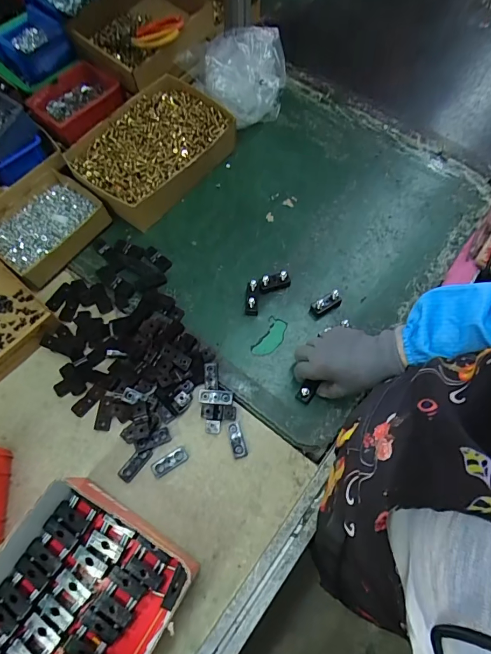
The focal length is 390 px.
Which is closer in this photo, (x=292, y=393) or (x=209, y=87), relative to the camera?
(x=292, y=393)

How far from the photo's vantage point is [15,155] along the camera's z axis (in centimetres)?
61.7

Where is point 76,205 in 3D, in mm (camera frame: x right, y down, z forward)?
(-284, -203, 651)

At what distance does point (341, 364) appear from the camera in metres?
0.500

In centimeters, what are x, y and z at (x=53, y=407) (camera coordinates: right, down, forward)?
(-28.0, 11.7, 56.6)

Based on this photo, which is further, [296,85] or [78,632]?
[296,85]

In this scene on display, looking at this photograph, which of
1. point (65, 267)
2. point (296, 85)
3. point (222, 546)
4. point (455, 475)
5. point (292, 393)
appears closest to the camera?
point (455, 475)

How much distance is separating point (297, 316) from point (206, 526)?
0.332 m

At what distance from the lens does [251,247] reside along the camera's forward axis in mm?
667

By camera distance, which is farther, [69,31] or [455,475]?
[69,31]

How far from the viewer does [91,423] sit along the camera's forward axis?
0.559 metres

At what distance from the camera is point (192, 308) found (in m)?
0.622

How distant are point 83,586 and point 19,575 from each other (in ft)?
0.261

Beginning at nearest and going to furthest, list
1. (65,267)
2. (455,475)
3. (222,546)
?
(455,475), (222,546), (65,267)

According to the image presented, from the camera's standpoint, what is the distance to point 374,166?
759 mm

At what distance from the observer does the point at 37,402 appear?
0.569 metres

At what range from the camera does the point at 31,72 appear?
66.7 cm

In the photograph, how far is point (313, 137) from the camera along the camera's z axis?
771mm

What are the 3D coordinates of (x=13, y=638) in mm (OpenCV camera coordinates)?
(-268, 361, 450)

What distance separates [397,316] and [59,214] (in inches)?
22.95

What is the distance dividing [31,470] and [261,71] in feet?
2.406

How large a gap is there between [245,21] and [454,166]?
0.478m

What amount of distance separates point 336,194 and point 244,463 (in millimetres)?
505
